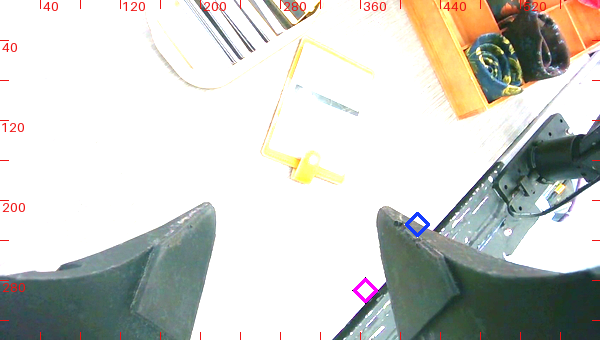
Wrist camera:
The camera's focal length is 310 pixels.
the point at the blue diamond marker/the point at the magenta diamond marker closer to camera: the point at the blue diamond marker
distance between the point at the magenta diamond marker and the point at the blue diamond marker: 281 millimetres
